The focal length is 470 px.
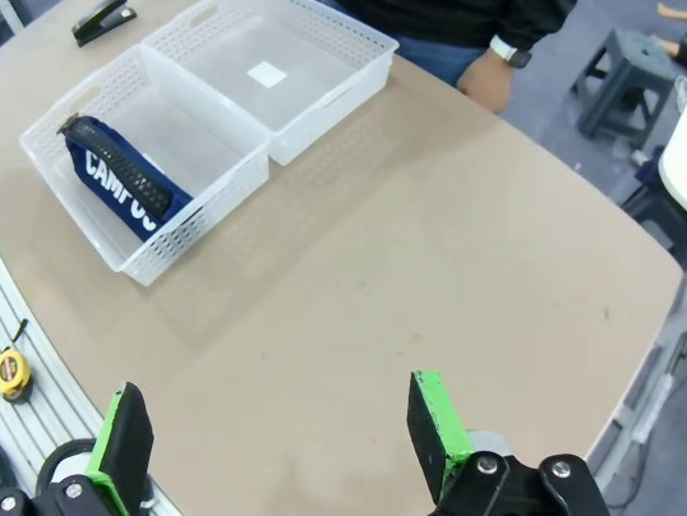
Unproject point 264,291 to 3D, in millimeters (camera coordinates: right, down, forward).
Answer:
(-91, 39, 535)

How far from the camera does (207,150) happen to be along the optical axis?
58.4 cm

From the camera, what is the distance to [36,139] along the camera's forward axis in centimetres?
49.8

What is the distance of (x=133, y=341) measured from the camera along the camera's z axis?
20.14 inches

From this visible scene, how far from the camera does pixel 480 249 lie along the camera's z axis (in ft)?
1.663

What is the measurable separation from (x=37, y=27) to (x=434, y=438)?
39.72 inches

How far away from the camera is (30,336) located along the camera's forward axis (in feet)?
1.780

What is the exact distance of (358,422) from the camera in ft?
1.464

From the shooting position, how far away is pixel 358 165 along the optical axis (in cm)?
59.8

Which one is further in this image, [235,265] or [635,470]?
[635,470]

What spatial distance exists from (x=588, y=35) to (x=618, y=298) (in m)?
2.081

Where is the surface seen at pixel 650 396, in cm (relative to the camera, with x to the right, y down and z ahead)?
(87.4, 37.4, 107.5)

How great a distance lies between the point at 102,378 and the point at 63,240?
0.198m

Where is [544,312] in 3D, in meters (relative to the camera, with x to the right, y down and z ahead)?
(0.214, 0.055, 0.462)

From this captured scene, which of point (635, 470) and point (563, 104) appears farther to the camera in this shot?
point (563, 104)

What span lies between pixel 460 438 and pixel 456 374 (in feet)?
1.174

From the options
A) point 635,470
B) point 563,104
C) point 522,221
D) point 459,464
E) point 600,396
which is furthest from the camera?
point 563,104

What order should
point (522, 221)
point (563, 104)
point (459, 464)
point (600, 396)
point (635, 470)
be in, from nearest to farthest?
1. point (459, 464)
2. point (600, 396)
3. point (522, 221)
4. point (635, 470)
5. point (563, 104)

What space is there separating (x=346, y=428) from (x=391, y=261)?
7.51 inches

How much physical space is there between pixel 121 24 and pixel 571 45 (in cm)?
199.6

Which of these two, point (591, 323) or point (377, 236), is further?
point (377, 236)

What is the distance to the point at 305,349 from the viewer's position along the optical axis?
0.490 metres

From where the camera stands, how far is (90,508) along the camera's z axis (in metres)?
0.081
